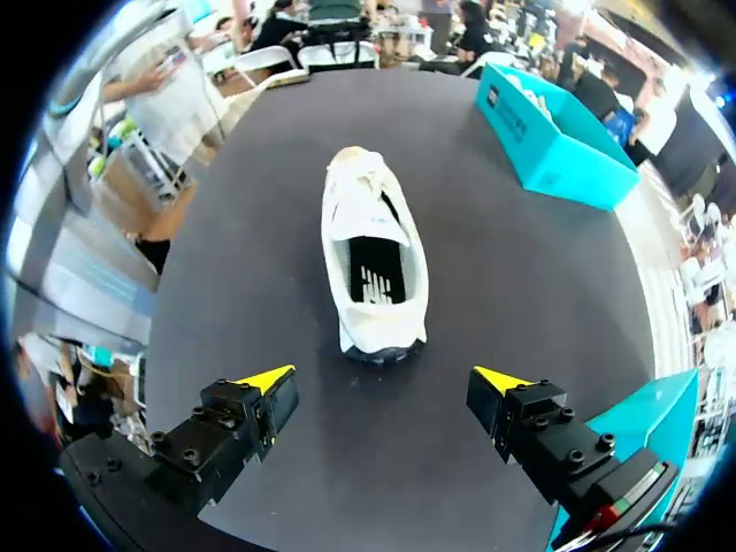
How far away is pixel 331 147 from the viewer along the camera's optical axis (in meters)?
0.39

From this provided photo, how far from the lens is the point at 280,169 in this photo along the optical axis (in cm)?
37.1

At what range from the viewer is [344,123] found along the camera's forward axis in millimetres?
426

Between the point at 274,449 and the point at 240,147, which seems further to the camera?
the point at 240,147

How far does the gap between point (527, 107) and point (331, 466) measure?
0.62 m

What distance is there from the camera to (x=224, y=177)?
1.206 feet

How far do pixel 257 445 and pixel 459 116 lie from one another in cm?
64.0

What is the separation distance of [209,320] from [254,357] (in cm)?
9.1

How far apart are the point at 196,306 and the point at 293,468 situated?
25.4 cm

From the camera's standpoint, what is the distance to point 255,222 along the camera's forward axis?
0.33 meters

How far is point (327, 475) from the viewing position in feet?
0.67

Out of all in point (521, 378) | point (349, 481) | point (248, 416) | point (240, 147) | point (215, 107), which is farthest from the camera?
point (215, 107)

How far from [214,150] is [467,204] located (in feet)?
2.76

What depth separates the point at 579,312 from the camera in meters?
0.29

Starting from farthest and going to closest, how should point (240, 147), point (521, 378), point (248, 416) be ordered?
point (240, 147) → point (521, 378) → point (248, 416)

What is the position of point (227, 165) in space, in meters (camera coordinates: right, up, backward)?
(-0.327, 0.246, -0.383)

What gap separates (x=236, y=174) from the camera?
14.59 inches

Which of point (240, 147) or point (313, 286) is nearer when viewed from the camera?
point (313, 286)

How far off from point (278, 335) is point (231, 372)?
3.25 inches

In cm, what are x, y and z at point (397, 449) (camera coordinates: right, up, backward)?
(1.4, -18.2, -22.1)

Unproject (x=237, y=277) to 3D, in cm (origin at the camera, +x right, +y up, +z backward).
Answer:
(-20.2, 0.7, -29.0)

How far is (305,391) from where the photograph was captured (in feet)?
0.79

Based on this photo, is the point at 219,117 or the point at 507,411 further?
the point at 219,117
